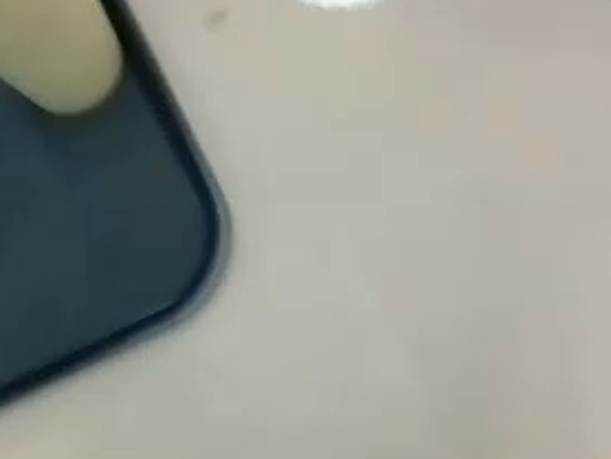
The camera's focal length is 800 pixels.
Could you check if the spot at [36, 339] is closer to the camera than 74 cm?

Yes.

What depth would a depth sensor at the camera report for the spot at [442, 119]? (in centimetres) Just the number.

45.8

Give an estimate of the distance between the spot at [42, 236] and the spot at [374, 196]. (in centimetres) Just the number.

19.4

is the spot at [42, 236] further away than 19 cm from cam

Yes.

